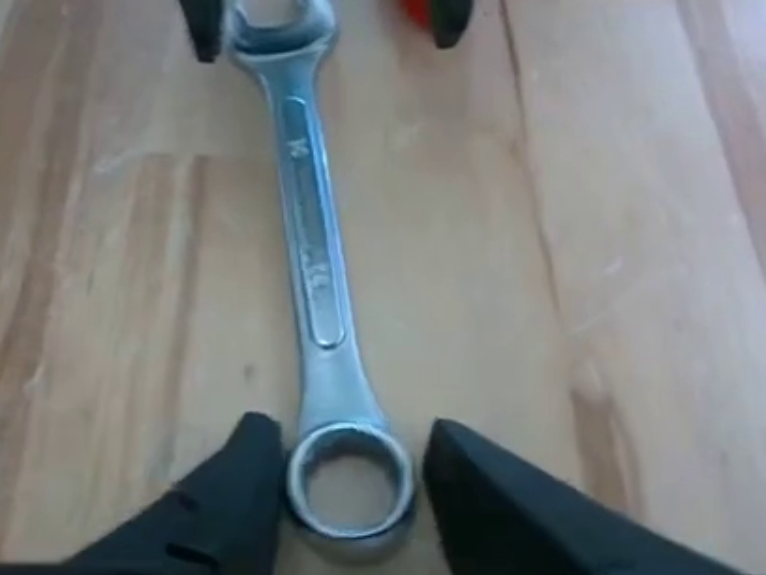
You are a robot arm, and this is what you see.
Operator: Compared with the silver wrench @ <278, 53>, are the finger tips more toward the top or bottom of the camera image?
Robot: bottom
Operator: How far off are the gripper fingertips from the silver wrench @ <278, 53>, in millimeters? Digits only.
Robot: 74
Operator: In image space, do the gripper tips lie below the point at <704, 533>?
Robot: no
